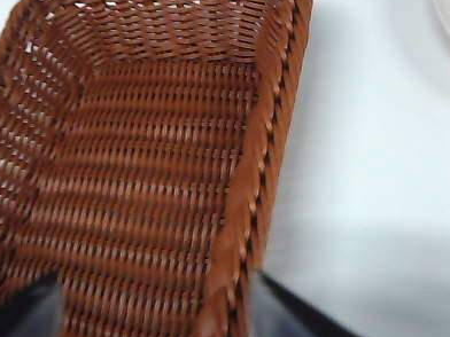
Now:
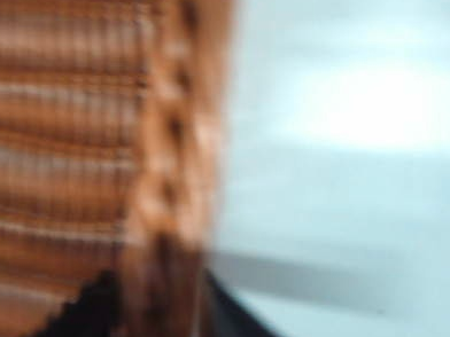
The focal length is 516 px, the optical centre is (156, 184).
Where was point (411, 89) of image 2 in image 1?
[377, 136]
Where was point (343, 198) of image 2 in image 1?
[346, 184]
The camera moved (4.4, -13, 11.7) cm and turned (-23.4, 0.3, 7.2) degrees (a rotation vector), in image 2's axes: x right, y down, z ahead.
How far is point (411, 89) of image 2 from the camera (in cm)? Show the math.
In image 1: (377, 136)
Lens distortion: small
Without the rotation = (377, 136) rotated by (23.4, -0.3, -7.2) degrees = (383, -131)
Shift in y = -131 − 89 = -220 px
Pixels from centre = -131 − 184 = -315 px
Depth = (focal length × move down − pixels from centre × move ahead) ÷ shift = (516 × (-13) − (-315) × 11.7) ÷ (-220) = (-6708 − (-3685.5)) ÷ (-220) = -3022.5 ÷ (-220) = 13.7 cm
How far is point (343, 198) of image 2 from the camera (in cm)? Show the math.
In image 1: (346, 184)
Lens distortion: small
Without the rotation = (346, 184) rotated by (23.4, -0.3, -7.2) degrees = (346, -66)
Shift in y = -66 − 198 = -264 px
Pixels from centre = -66 − 184 = -250 px
Depth = (focal length × move down − pixels from centre × move ahead) ÷ shift = (516 × (-13) − (-250) × 11.7) ÷ (-264) = (-6708 − (-2925)) ÷ (-264) = -3783 ÷ (-264) = 14.3 cm
